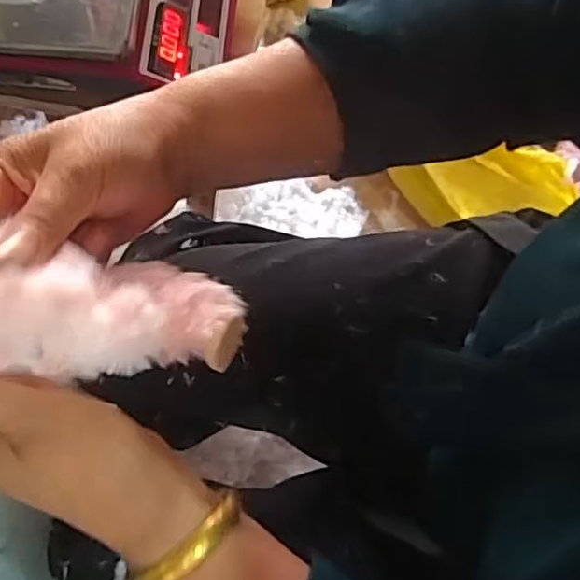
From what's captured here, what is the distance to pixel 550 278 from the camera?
264mm

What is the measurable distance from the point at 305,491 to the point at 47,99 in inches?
16.91

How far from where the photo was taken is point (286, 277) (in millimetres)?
456

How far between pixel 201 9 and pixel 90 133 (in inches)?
15.15

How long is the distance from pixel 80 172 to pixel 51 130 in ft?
0.105

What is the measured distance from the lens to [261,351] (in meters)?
0.445

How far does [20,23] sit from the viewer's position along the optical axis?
503 millimetres

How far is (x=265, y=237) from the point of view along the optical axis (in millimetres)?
517

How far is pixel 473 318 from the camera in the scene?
0.449m

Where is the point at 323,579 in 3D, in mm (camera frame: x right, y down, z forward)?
(12, 133, 297)

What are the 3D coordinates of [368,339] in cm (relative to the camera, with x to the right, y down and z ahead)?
(4.6, 3.4, 44.8)

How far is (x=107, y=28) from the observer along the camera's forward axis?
0.506 m

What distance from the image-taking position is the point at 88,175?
0.816 feet

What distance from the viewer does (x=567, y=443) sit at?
0.235 metres

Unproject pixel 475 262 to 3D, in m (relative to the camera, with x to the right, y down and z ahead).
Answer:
(0.116, -0.017, 0.464)
